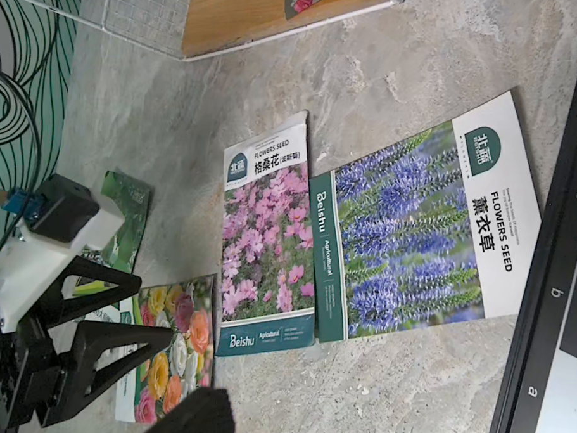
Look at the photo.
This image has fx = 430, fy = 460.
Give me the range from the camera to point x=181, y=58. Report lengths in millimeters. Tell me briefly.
517mm from the camera.

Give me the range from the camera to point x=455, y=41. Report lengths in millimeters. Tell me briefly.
249mm from the camera.

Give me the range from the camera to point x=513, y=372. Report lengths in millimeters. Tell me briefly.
170mm from the camera.

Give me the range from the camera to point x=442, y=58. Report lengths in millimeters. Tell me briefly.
255mm from the camera.

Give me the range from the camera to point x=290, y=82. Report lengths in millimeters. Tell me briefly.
377mm from the camera.

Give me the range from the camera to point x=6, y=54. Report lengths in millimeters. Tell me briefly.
825mm from the camera.

